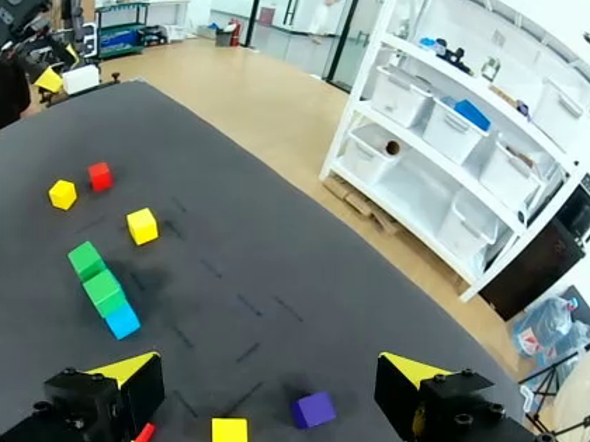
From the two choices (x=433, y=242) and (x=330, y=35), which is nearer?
(x=433, y=242)

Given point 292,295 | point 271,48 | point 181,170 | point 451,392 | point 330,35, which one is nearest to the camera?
point 451,392

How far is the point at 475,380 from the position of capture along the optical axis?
0.218 ft

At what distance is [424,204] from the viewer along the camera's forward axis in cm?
168.1

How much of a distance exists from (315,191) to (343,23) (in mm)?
2377

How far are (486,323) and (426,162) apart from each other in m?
1.11

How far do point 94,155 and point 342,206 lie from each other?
1429mm

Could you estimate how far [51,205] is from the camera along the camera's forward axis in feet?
1.12

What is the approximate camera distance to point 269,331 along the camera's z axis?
313mm

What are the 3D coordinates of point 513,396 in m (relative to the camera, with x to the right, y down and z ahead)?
(0.363, 0.268, 0.319)

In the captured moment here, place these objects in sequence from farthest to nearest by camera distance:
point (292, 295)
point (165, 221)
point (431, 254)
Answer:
point (431, 254)
point (165, 221)
point (292, 295)

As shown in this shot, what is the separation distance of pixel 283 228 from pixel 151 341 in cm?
24.1

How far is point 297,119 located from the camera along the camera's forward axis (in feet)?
7.76

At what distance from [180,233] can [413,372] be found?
13.81 inches

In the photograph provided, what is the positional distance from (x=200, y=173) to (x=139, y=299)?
0.24 metres

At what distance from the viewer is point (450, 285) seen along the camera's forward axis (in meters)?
1.51

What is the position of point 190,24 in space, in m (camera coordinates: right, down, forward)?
(-1.474, -2.980, 3.507)

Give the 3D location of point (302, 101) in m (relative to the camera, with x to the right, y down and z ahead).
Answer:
(0.083, -1.147, 2.686)

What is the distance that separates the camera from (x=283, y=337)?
1.024 feet

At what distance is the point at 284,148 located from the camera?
6.586 feet

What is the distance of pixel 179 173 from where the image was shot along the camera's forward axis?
18.00 inches

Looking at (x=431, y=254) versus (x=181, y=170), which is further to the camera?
(x=431, y=254)

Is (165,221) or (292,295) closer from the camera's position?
(292,295)
